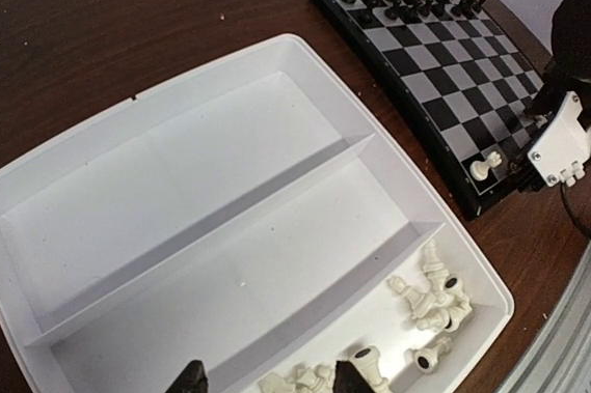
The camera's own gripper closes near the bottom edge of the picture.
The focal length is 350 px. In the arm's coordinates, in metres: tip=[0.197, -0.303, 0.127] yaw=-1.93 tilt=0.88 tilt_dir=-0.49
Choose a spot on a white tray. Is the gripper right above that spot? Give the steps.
White tray: pixel (224, 220)
Spot straight below the gripper: (240, 364)
Error right in the image ≈ -0.014 m
Error up in the image ≈ 0.091 m
Image right, in the arm's axes = (cos(yaw), sin(yaw)) = (cos(-1.93), sin(-1.93)) = (-0.352, -0.936)
Image up, in the arm's axes = (-sin(yaw), cos(yaw)) = (0.936, -0.352)
Move = error right × image right + error up × image up = -0.014 × (-0.352, -0.936) + 0.091 × (0.936, -0.352) = (0.090, -0.019) m
Target = tip + move = (0.197, -0.303) + (0.090, -0.019) = (0.287, -0.322) m
Length of the move = √(0.090² + (-0.019)²) = 0.092 m
Lined up (within 0.02 m)? 0.092 ≥ 0.02, so no
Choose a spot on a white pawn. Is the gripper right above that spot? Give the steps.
White pawn: pixel (479, 168)
Spot straight below the gripper: (240, 364)
Error right in the image ≈ 0.191 m
Error up in the image ≈ 0.141 m
Image right, in the arm's axes = (cos(yaw), sin(yaw)) = (cos(-1.93), sin(-1.93)) = (-0.352, -0.936)
Image up, in the arm's axes = (-sin(yaw), cos(yaw)) = (0.936, -0.352)
Move = error right × image right + error up × image up = 0.191 × (-0.352, -0.936) + 0.141 × (0.936, -0.352) = (0.065, -0.228) m
Target = tip + move = (0.197, -0.303) + (0.065, -0.228) = (0.262, -0.531) m
Length of the move = √(0.065² + (-0.228)²) = 0.237 m
Lined up (within 0.02 m)? 0.237 ≥ 0.02, so no
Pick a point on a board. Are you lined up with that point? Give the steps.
Board: pixel (451, 72)
Spot straight below the gripper: (240, 364)
Error right in the image ≈ 0.201 m
Error up in the image ≈ 0.258 m
Image right, in the arm's axes = (cos(yaw), sin(yaw)) = (cos(-1.93), sin(-1.93)) = (-0.352, -0.936)
Image up, in the arm's axes = (-sin(yaw), cos(yaw)) = (0.936, -0.352)
Move = error right × image right + error up × image up = 0.201 × (-0.352, -0.936) + 0.258 × (0.936, -0.352) = (0.171, -0.279) m
Target = tip + move = (0.197, -0.303) + (0.171, -0.279) = (0.368, -0.582) m
Length of the move = √(0.171² + (-0.279)²) = 0.327 m
Lined up (within 0.02 m)? 0.327 ≥ 0.02, so no
